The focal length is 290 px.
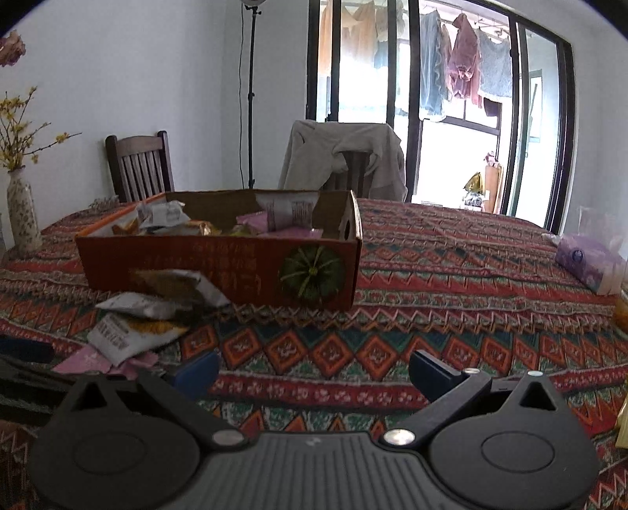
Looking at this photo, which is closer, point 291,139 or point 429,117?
point 291,139

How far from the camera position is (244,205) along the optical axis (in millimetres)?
450

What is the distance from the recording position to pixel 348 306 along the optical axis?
26.5 centimetres

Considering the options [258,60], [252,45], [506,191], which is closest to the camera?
[252,45]

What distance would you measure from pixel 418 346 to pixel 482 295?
137 mm

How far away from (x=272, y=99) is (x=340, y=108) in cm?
47.5

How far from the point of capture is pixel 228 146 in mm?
1776

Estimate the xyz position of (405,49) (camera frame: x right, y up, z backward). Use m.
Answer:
(0.659, 1.700, -1.533)

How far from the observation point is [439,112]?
204.8 centimetres

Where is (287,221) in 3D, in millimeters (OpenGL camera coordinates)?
(-27, 64, -294)

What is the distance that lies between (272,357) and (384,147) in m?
1.110

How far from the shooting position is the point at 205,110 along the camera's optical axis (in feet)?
4.777

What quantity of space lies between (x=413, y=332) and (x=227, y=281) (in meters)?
0.174

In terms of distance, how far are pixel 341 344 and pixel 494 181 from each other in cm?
404.2

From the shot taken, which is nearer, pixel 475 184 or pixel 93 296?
pixel 93 296

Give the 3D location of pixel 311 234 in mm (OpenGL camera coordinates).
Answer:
(-4, 52, -301)

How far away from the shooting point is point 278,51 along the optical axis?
4.873 ft

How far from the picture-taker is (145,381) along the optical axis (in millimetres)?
75

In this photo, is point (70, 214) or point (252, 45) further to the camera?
point (252, 45)

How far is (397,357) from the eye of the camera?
0.703ft

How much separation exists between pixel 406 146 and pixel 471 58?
52.33 inches

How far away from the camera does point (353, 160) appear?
1145 millimetres

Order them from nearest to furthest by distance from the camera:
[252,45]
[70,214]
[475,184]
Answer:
1. [70,214]
2. [252,45]
3. [475,184]
